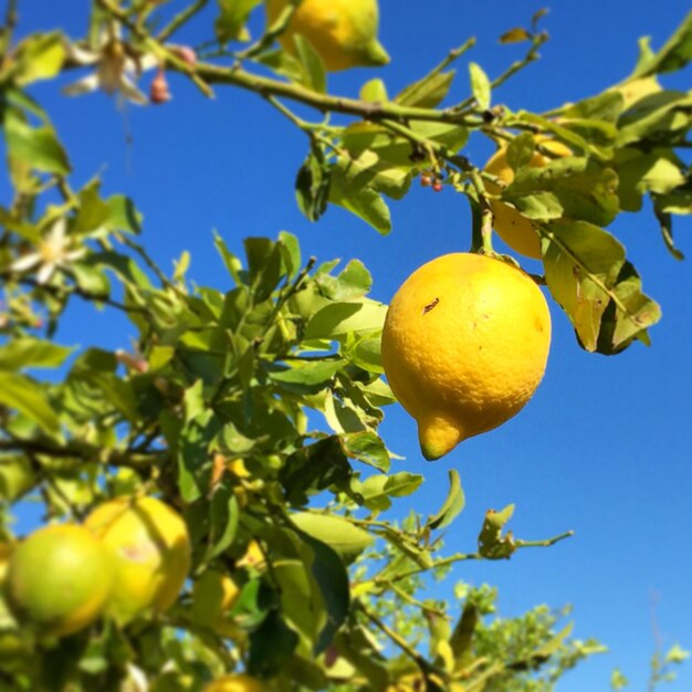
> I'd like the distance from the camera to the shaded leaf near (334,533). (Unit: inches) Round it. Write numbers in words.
Twenty-seven inches
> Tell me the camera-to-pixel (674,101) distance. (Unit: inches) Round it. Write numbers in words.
Twenty-four inches
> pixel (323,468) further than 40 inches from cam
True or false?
False
